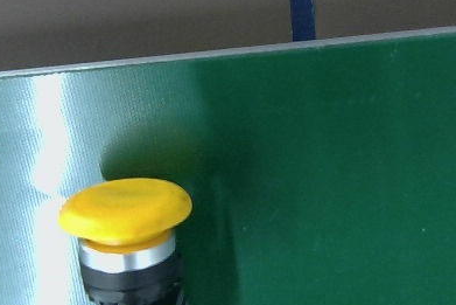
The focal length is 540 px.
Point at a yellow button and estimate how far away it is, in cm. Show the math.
Pixel: (127, 212)
Opposite edges: (60, 214), (188, 214)
Apparent span = 188 - 60 = 128 px
Real span ≈ 3.8 cm
Distance from the camera = focal length × real span / apparent span = 540 × 3.8 / 128 = 16.0 cm
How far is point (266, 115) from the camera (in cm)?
17.4
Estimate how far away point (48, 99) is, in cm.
17.4
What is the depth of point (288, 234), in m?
0.182
